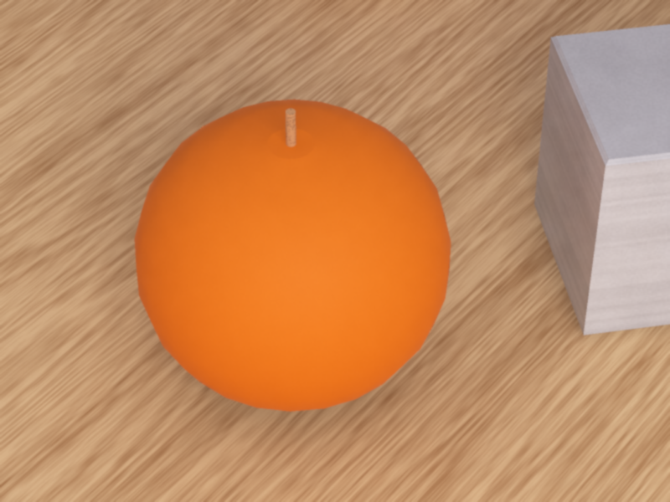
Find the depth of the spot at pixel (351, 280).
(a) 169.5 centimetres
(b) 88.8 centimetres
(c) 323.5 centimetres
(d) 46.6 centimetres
(d) 46.6 centimetres
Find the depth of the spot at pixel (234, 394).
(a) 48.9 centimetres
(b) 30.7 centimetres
(a) 48.9 centimetres
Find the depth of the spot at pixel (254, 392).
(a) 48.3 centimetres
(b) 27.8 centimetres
(a) 48.3 centimetres
